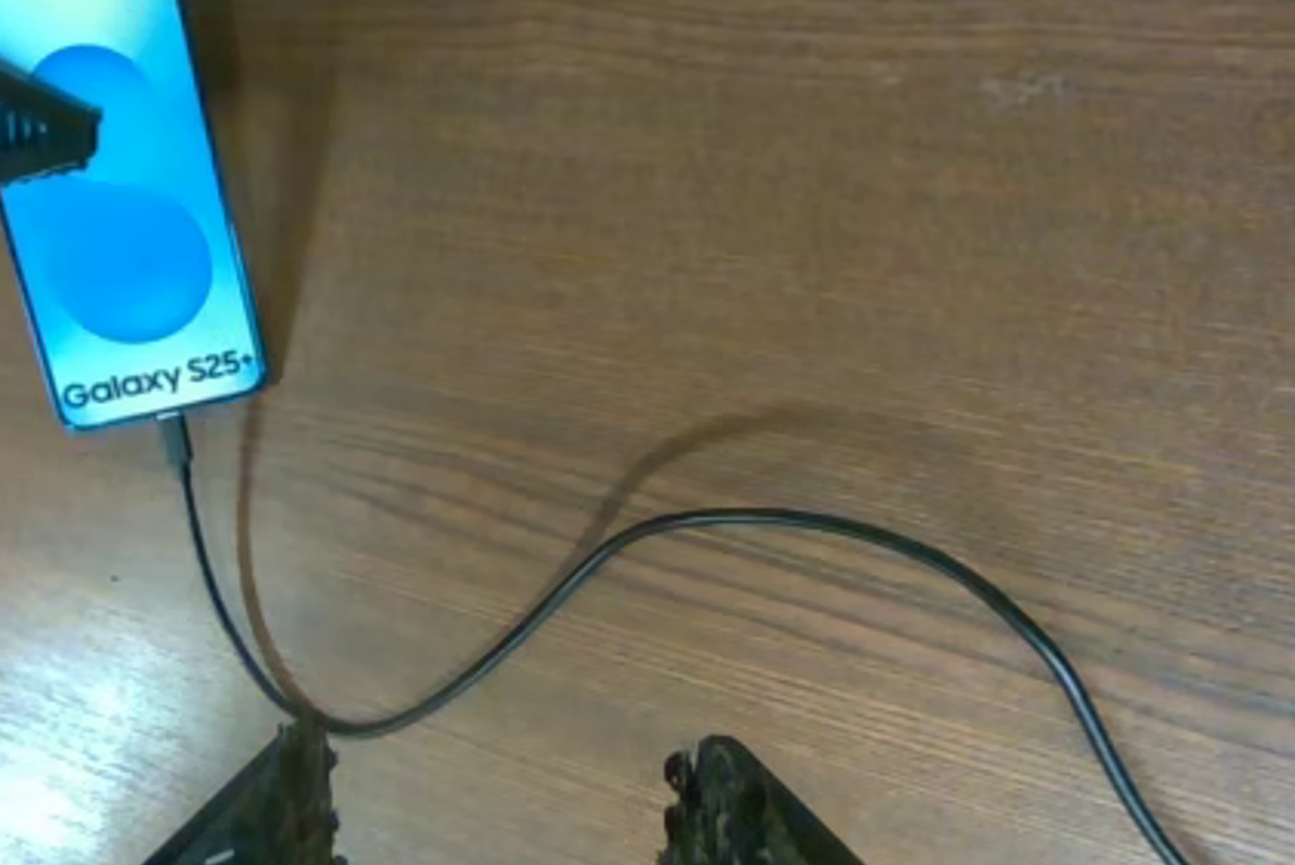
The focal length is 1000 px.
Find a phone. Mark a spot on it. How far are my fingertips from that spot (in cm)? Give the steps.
Where the fingertips would meet: pixel (515, 779), depth ≈ 9.5 cm
Phone: pixel (118, 226), depth ≈ 35.2 cm
Ahead = object depth - fingertip depth = 35.2 - 9.5 = 25.7 cm
Right of the fingertips ≈ -14.1 cm
Down from the fingertips ≈ -10.1 cm
Distance = √(ahead² + right² + down²) = √(25.7² + (-14.1)² + (-10.1)²) = 31.0 cm
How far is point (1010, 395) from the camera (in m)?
0.285
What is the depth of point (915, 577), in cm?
29.4
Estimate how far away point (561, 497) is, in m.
0.339
